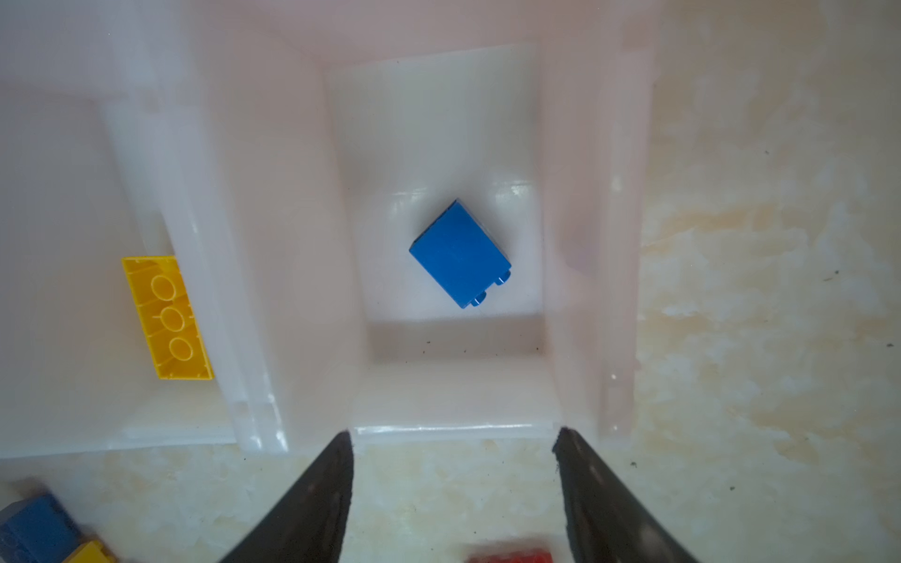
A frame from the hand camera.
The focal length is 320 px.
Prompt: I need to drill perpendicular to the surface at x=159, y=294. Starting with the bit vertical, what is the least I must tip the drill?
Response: about 5°

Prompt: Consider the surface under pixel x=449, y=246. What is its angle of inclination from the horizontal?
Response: about 4°

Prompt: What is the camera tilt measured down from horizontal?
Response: about 71°

